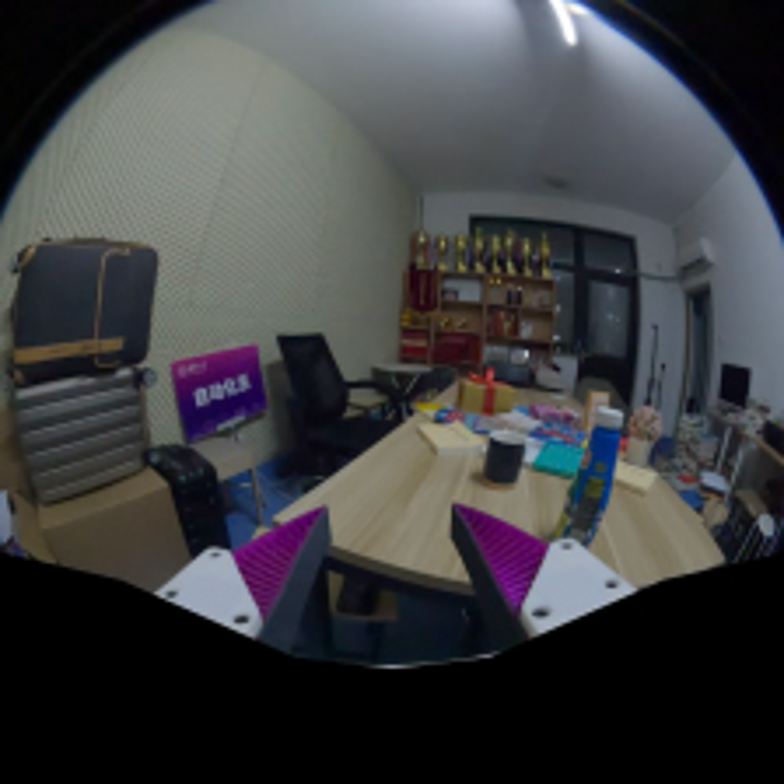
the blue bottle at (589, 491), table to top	212 mm
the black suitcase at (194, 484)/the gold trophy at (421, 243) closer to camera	the black suitcase
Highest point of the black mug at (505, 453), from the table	97 mm
